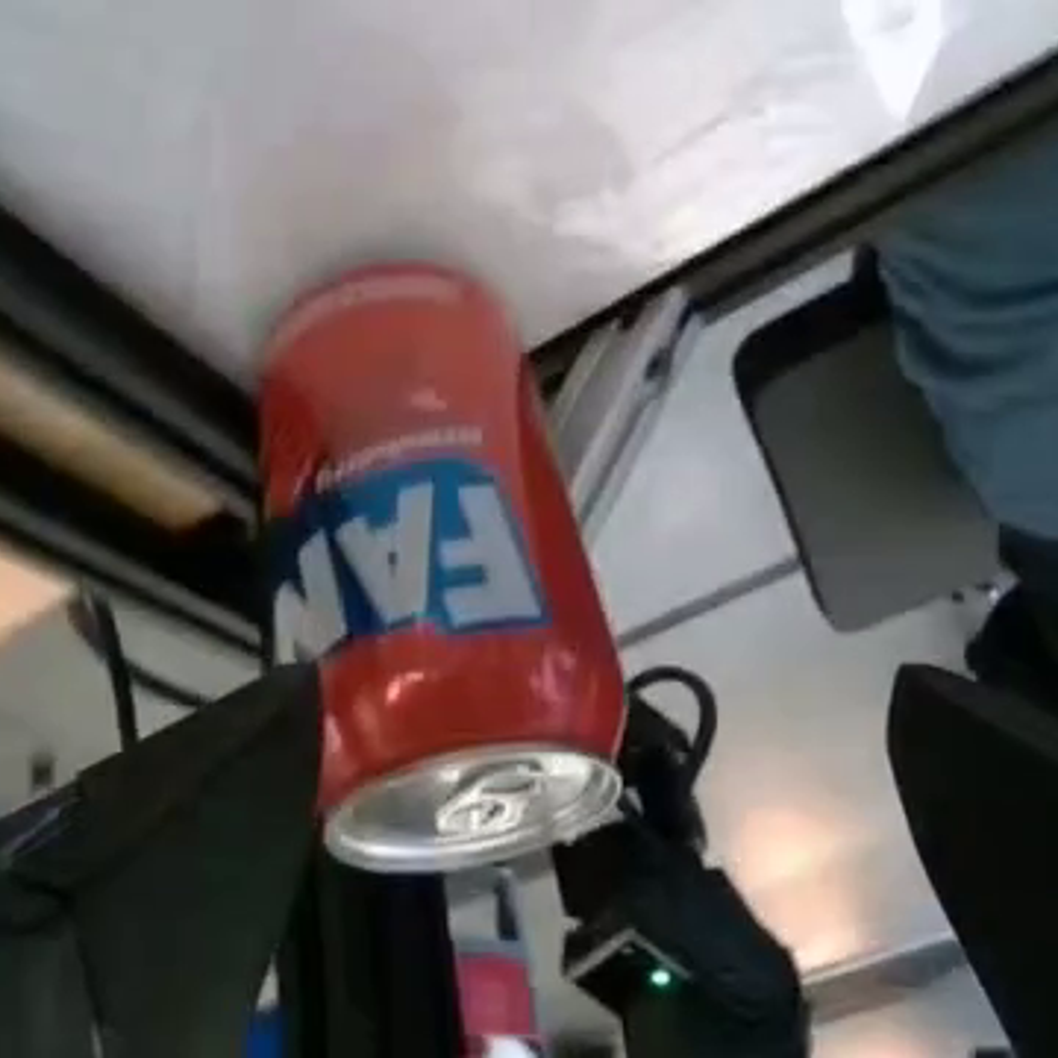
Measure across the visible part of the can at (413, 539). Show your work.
Physical size ≈ 13.1 cm
Edge pixels: (341, 278), (502, 859)
Size in pixels = √((502 - 341)² + (859 - 278)²) = 603 px
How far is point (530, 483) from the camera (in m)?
0.194
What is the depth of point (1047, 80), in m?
0.211
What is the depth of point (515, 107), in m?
0.194
